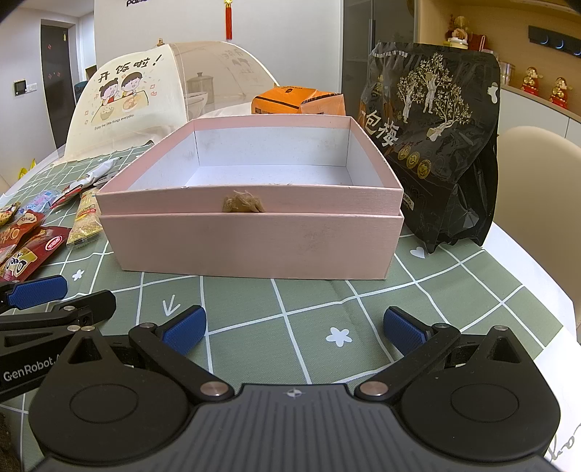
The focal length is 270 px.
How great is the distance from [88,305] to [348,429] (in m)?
0.15

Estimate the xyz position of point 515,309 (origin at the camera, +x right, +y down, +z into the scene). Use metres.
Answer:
(0.156, 0.045, 0.138)

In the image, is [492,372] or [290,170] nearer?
[492,372]

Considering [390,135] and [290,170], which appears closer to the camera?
[390,135]

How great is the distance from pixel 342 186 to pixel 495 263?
153 millimetres

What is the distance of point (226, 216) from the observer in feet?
0.49

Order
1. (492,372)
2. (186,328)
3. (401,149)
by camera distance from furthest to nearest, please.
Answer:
(401,149) → (186,328) → (492,372)

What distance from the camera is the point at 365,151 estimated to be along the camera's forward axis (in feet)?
0.73

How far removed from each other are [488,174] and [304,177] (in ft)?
0.63

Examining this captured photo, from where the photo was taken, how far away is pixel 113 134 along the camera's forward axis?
437mm

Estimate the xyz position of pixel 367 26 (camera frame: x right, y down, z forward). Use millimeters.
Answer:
(459, -1360, 1230)

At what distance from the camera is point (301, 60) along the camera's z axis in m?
1.62

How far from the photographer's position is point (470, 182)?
167 mm

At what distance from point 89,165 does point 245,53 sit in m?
0.51

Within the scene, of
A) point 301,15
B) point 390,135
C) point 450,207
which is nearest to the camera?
point 450,207

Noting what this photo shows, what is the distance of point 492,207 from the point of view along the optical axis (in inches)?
6.78

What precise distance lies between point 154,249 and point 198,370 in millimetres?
132

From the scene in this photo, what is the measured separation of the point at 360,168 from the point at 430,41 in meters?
1.29

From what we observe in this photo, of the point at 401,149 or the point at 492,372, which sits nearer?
the point at 492,372

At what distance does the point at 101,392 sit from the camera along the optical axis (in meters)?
0.04

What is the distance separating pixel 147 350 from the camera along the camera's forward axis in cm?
6.5

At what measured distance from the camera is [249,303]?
0.524 ft

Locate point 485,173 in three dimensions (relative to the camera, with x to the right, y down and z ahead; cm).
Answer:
(14.1, -5.3, 15.8)
